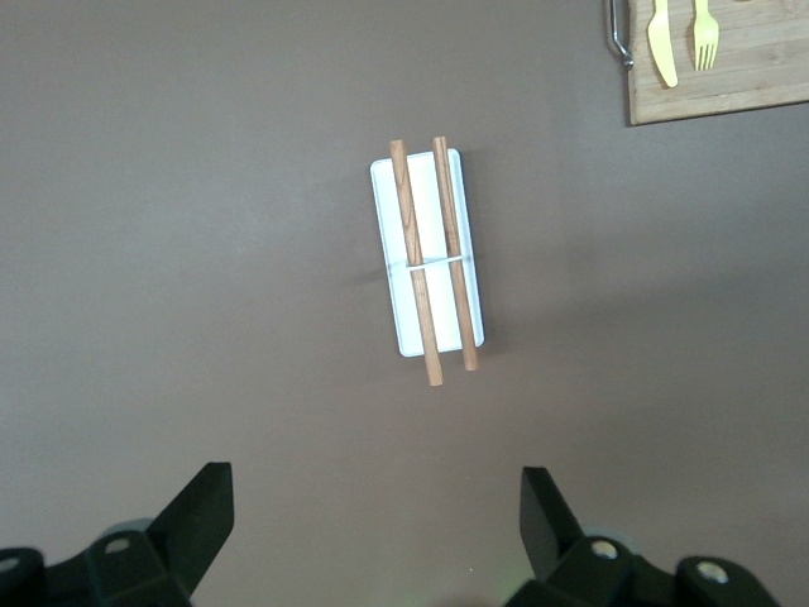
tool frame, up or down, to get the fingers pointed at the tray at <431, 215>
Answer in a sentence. In gripper coordinates, pointing straight at the tray at <431, 215> requires the gripper to move up.
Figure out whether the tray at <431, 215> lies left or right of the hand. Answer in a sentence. In this image, the tray at <431, 215> sits on the gripper's right.
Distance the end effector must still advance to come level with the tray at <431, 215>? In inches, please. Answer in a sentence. For the fingertips to be even with the tray at <431, 215>, the arm must advance 16.7 in.
